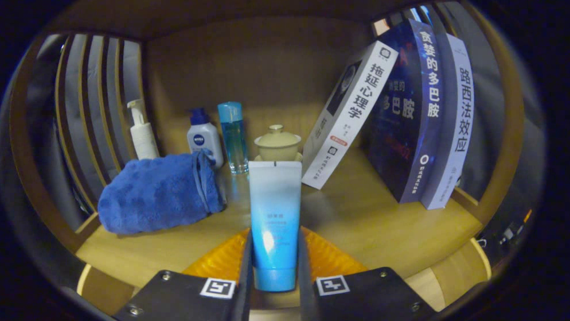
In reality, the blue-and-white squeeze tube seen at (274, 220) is 33 mm wide.
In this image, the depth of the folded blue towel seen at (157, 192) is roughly 177 mm.
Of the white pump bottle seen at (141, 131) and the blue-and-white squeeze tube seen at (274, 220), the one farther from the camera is the white pump bottle.
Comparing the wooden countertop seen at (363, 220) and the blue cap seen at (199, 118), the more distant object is the blue cap.
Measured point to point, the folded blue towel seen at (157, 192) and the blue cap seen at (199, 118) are 196 mm apart.
